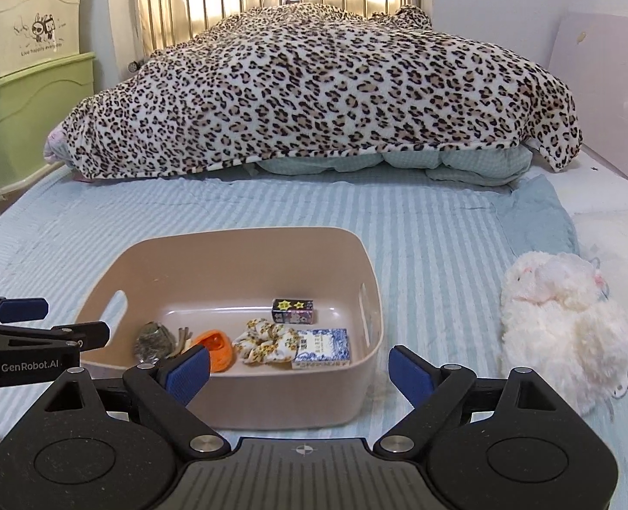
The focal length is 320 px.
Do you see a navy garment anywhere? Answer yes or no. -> No
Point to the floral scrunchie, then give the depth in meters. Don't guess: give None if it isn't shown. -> 269,341, 0.345 m
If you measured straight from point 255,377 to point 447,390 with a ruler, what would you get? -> 0.159 m
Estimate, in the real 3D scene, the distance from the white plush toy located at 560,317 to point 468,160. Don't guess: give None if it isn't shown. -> 0.479 m
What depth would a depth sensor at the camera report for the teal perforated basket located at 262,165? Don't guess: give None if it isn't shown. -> None
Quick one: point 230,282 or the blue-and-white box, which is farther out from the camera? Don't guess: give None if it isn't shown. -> Point 230,282
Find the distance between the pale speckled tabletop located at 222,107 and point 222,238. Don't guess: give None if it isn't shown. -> None
